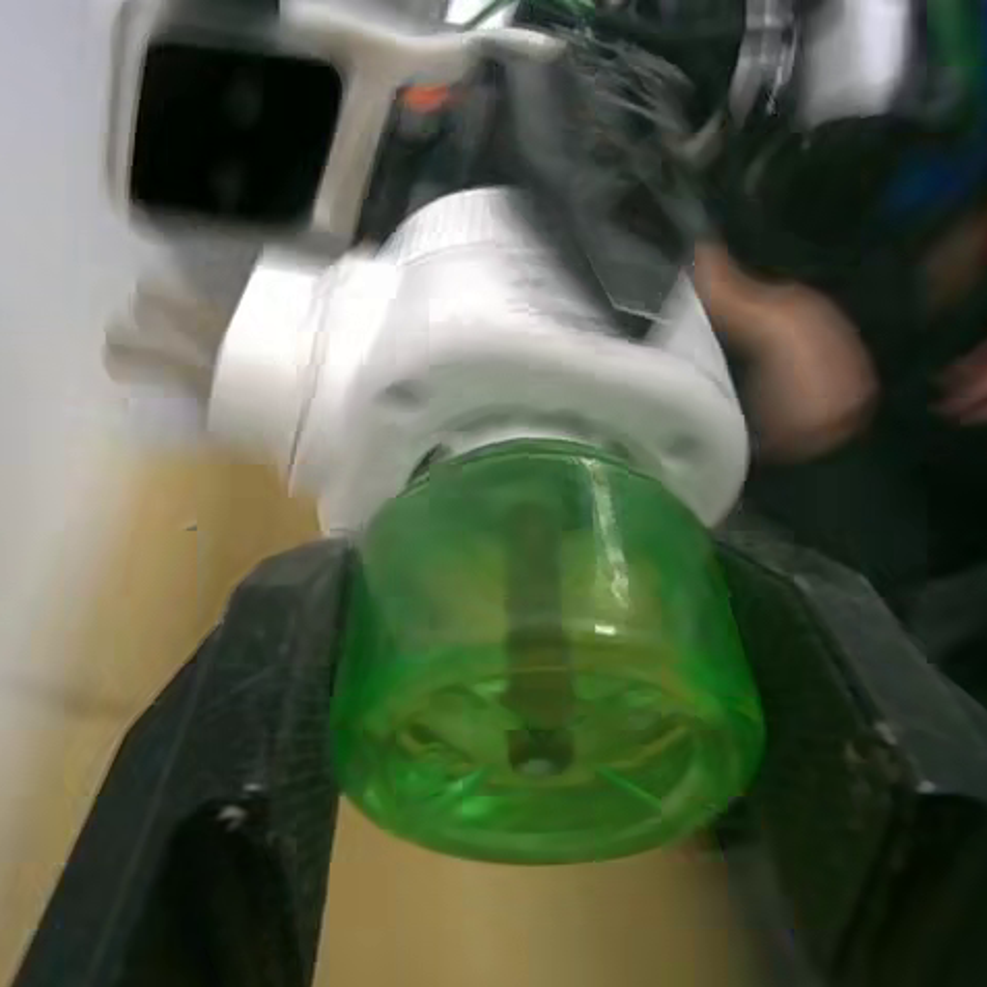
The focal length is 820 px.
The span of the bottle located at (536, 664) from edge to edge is 0.040 meters.
